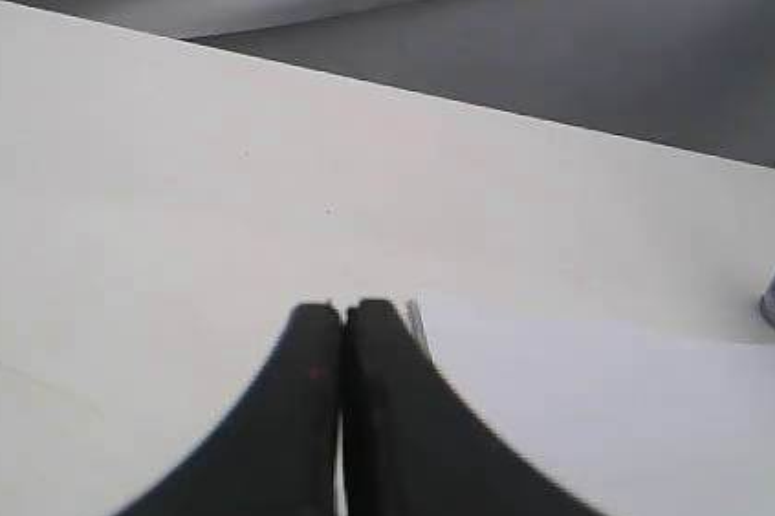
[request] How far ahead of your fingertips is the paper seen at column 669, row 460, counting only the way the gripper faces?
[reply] Something like 24.1 cm.
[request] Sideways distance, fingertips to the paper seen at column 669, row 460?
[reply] Something like 15.1 cm to the right.
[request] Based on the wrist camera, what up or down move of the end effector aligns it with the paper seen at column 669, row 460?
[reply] 20.2 cm down in the tool frame.
